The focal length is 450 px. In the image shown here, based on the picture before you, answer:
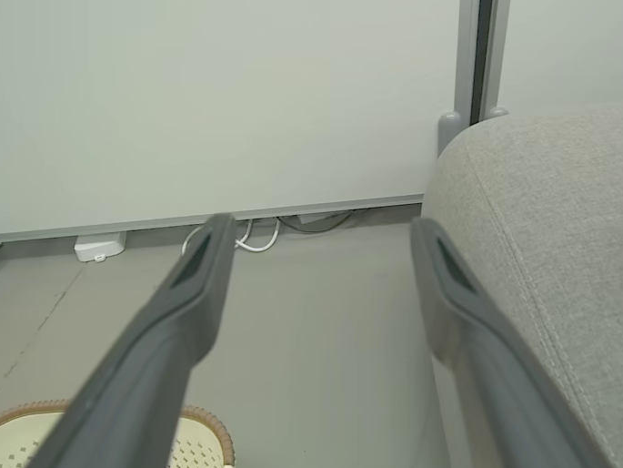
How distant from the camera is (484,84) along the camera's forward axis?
719 mm

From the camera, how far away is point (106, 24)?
0.663m

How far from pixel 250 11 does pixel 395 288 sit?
503 mm

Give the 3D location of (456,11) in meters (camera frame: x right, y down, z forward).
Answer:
(0.219, -0.338, 0.643)

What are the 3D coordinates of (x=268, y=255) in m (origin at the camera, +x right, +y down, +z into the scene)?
(-0.085, 0.041, 0.876)

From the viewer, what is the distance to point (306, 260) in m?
0.849

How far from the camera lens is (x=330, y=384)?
0.633 m

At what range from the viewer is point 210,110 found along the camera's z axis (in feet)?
2.451

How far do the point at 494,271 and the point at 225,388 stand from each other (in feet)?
1.518

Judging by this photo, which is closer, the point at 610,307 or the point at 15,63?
the point at 610,307

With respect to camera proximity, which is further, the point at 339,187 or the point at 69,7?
the point at 339,187

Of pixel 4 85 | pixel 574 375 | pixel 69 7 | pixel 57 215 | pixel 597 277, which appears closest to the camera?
pixel 574 375

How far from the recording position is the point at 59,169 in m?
0.822

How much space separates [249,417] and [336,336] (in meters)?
0.173

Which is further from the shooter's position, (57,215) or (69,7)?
(57,215)

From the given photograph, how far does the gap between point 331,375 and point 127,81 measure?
22.20 inches

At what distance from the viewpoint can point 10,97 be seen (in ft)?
2.418

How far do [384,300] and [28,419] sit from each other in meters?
0.504

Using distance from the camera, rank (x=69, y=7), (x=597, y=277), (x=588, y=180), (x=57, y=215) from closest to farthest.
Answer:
(x=597, y=277), (x=588, y=180), (x=69, y=7), (x=57, y=215)

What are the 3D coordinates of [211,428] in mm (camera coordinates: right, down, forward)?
(-96, 185, 435)

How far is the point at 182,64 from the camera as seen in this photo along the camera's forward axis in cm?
69.9

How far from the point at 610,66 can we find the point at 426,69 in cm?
30.7

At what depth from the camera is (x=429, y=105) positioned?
28.94 inches
